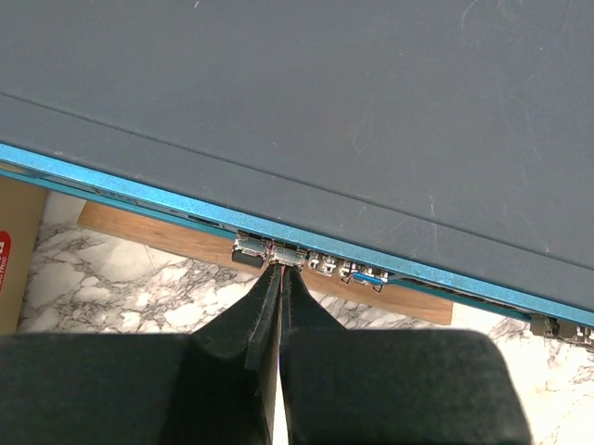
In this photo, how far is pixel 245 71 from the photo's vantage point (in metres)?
0.131

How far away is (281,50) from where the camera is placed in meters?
0.135

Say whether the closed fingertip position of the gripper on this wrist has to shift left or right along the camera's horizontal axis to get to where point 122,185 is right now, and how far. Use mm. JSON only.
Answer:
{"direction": "left", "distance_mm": 50}

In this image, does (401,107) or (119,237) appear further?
(119,237)

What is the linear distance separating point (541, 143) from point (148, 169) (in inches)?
5.87

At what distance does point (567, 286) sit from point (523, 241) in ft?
0.074

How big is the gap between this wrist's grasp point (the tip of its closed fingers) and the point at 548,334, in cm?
11.6

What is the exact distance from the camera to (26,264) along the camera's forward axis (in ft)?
1.236

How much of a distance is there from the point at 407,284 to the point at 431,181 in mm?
50

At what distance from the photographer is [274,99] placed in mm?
130

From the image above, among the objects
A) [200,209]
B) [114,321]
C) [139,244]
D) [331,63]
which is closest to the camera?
[200,209]

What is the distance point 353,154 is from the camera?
0.130 metres

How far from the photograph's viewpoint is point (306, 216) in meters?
0.122

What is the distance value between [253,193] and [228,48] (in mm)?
56

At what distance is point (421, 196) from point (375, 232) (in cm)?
2.3

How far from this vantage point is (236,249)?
0.456 ft

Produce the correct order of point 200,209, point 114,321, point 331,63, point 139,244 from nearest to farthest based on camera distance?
point 200,209
point 331,63
point 114,321
point 139,244

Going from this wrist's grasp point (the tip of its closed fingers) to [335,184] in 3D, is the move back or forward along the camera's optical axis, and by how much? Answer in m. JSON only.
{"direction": "back", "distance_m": 0.023}

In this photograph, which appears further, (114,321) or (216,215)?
(114,321)

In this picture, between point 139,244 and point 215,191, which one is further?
point 139,244

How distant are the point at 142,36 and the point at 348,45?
7.6cm

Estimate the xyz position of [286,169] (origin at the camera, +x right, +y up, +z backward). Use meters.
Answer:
(-0.005, 0.020, -0.125)

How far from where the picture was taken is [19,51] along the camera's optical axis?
11.9cm

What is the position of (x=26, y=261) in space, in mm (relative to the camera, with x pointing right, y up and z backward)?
(-286, -36, -376)

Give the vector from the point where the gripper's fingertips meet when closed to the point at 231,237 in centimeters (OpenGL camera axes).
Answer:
(-2.3, 1.4, -0.9)

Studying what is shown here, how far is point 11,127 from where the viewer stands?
113mm

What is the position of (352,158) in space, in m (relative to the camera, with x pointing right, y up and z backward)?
(0.019, 0.024, -0.130)
